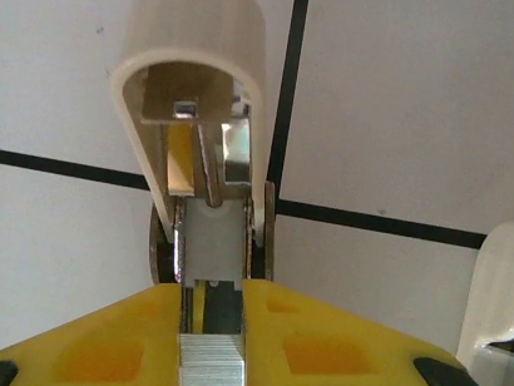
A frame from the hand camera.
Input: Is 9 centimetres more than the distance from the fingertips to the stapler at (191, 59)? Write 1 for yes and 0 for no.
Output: 1
